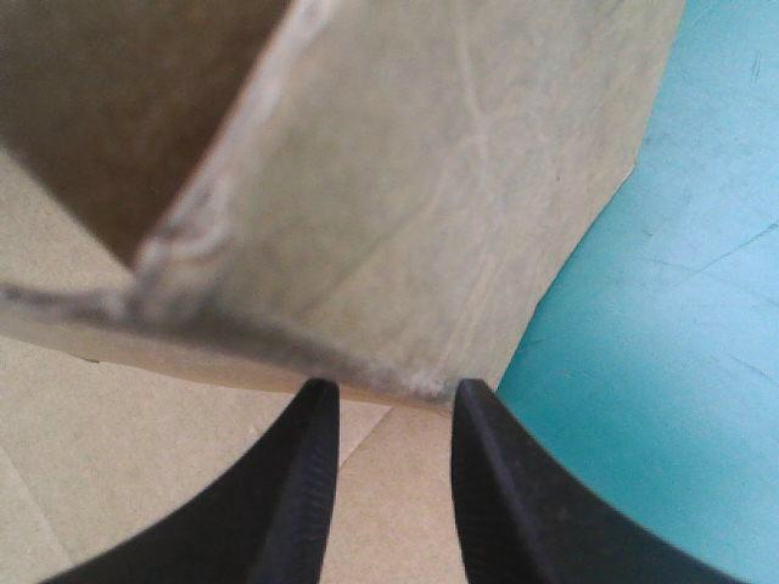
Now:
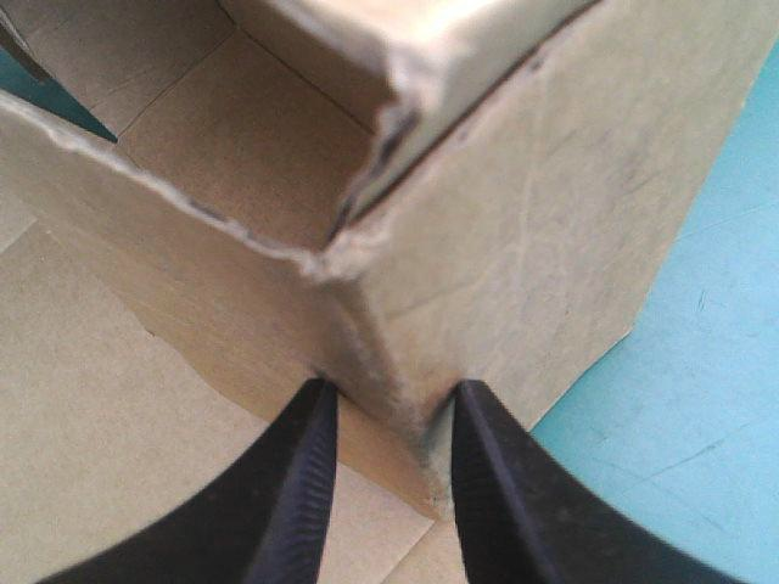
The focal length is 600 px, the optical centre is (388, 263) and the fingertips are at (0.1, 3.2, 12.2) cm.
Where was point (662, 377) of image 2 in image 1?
[712, 160]
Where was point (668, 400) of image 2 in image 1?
[722, 184]
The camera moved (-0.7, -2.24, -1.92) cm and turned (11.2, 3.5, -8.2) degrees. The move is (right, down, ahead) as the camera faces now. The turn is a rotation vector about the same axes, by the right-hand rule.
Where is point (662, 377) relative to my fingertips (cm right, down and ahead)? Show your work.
Match in image 1: (712, 160)
Lens distortion: small
Without the rotation = (712, 160) rotated by (-11.2, -3.5, 8.2) degrees = (667, 322)
Parallax in y = 322 - 377 = -55 px
Pixels from centre = 322 - 263 = 59 px
Depth = (focal length * move down - pixels from centre * move ahead) / parallax = (600 * (-2.24) - 59 * (-1.92)) / (-55) = (-1344 - (-113.28)) / (-55) = -1230.72 / (-55) = 22.4 cm
Right of the camera = (x - centre x) * depth / focal length = (662 - 388) * 22.4 / 600 = 10.2 cm
Down from the camera = (y - centre y) * depth / focal length = (377 - 263) * 22.4 / 600 = 4.3 cm
From the fingertips = (right, down, depth) - fingertips = (10.2, 4.3, 22.4) - (0.1, 3.2, 12.2) = (10.1, 1.1, 10.2) cm
Would the fingertips close on that exact spot? no
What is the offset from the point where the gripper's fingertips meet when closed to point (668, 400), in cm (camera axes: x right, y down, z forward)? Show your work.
Match in image 1: (722, 184)
Lens distortion: small
Without the rotation = (722, 184) rotated by (-11.2, -3.5, 8.2) degrees = (675, 346)
Parallax in y = 346 - 400 = -54 px
Pixels from centre = 346 - 263 = 83 px
Depth = (focal length * move down - pixels from centre * move ahead) / parallax = (600 * (-2.24) - 83 * (-1.92)) / (-54) = (-1344 - (-159.36)) / (-54) = -1184.64 / (-54) = 21.9 cm
Right of the camera = (x - centre x) * depth / focal length = (668 - 388) * 21.9 / 600 = 10.2 cm
Down from the camera = (y - centre y) * depth / focal length = (400 - 263) * 21.9 / 600 = 5.0 cm
From the fingertips = (right, down, depth) - fingertips = (10.2, 5.0, 21.9) - (0.1, 3.2, 12.2) = (10.1, 1.8, 9.7) cm
Would the fingertips close on that exact spot? no
